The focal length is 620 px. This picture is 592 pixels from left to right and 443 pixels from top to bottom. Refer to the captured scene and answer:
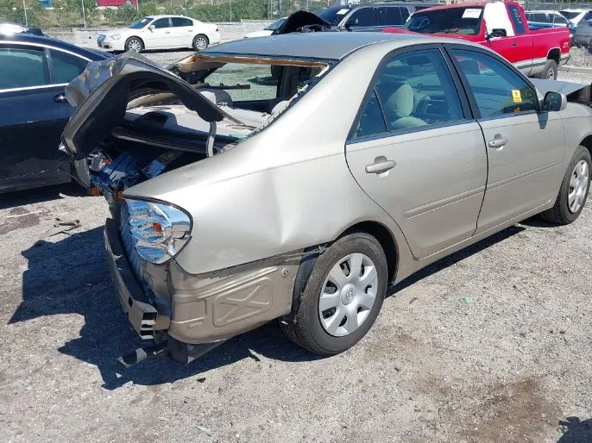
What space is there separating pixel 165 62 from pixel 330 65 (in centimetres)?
1716

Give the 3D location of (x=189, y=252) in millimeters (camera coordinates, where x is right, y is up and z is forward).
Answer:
(-477, -141, 2753)

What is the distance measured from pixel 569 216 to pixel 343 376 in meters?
3.07

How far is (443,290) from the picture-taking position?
430 cm

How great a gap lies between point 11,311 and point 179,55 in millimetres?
21082

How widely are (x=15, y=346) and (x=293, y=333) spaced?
172cm

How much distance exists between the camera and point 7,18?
27.9 metres

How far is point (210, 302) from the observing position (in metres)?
2.85

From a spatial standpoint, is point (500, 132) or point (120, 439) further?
point (500, 132)

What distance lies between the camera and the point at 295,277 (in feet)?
10.2

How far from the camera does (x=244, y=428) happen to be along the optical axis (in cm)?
297

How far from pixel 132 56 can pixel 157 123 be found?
53 centimetres

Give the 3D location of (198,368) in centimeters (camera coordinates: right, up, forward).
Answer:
(-55, -83, 345)

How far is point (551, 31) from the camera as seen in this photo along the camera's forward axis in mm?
13124

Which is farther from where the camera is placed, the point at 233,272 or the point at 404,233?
the point at 404,233

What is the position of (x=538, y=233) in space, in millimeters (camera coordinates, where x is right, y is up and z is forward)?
(2094, -100, 5317)

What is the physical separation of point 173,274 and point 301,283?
679 mm

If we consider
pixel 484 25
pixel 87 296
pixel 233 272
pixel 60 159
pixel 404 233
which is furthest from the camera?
pixel 484 25

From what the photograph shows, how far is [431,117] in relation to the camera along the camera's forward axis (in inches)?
151

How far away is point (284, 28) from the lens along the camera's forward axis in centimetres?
815

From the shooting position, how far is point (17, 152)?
5698mm

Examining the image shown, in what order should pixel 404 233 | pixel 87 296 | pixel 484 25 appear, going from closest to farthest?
1. pixel 404 233
2. pixel 87 296
3. pixel 484 25

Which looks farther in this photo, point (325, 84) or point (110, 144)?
point (110, 144)
